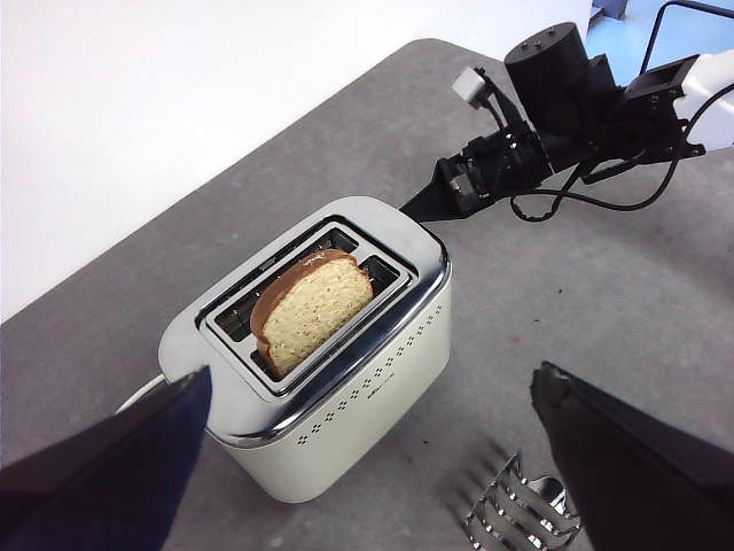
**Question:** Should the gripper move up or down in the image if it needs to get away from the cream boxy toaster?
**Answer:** up

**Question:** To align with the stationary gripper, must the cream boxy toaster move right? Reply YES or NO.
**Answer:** YES

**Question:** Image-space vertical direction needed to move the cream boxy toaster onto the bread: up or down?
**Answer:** up

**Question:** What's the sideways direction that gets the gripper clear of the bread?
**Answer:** right

